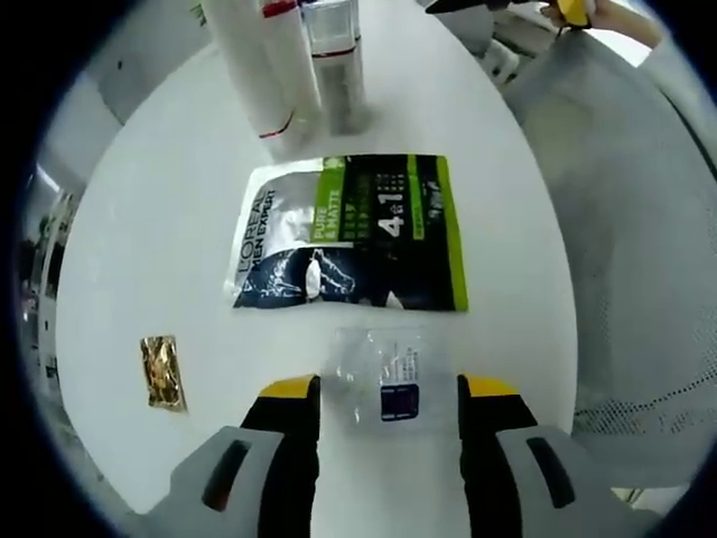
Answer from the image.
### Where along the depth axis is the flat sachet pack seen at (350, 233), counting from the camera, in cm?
14.7

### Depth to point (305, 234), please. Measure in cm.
14.6

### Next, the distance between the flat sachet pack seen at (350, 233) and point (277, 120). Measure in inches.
4.0

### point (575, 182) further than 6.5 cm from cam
Yes

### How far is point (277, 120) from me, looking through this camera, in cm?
13.1

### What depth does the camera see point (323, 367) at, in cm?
12.9

